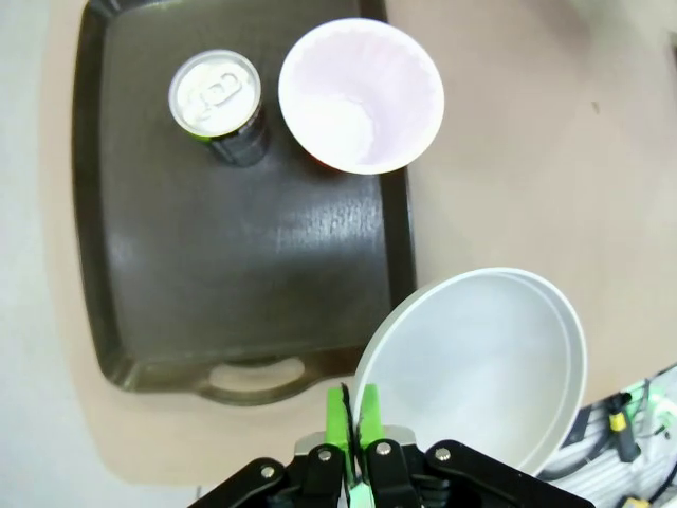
How distant is point (x=160, y=167) from the can near (x=219, y=106) (cm)? Leave out the unit.
14.4
camera to point (x=217, y=20) distance pls
I need it in cm. Leave out the unit.
28.9
What's the length of the vector from point (x=217, y=20) to point (x=440, y=198) (cm)? Leave out the unit.
26.1
